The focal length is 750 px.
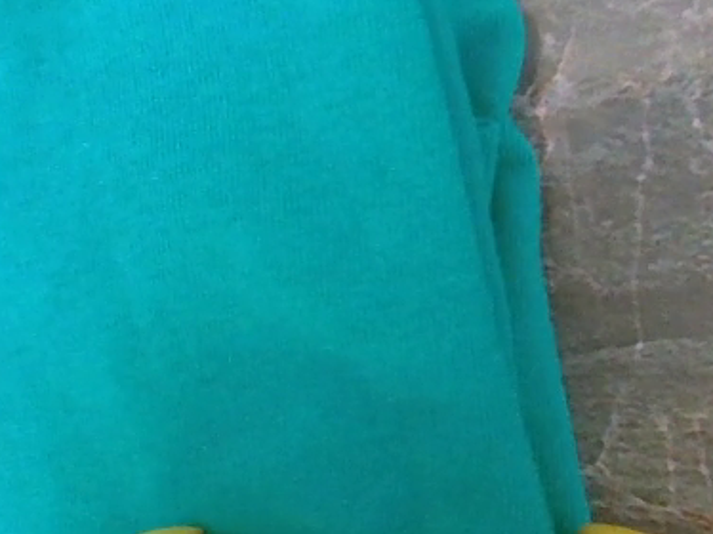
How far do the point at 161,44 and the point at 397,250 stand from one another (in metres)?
0.040

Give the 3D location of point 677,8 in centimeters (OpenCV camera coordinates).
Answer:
(3.7, -3.0, 8.5)

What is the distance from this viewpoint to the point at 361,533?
92 millimetres

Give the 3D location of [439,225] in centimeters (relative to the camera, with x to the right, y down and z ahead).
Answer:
(1.0, -0.5, 8.6)

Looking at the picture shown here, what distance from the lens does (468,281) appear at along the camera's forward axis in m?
0.086

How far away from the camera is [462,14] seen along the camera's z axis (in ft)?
0.291

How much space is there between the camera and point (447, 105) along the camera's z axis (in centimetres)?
8.5

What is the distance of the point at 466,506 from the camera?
8.9 cm

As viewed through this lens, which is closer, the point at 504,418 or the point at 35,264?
the point at 504,418

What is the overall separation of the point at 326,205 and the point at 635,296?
40 millimetres

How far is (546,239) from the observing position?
0.308ft

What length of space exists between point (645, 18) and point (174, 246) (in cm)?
6.4

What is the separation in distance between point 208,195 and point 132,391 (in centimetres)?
3.0

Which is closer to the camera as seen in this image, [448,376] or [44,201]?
[448,376]

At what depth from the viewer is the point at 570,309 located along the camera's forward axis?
94mm

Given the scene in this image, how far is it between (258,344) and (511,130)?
4.1 cm

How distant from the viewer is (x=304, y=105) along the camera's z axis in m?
0.089

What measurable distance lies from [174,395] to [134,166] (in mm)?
31

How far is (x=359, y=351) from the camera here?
0.090 m

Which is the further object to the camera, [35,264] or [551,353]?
[35,264]

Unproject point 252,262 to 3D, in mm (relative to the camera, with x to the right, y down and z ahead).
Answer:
(-13, -1, 94)
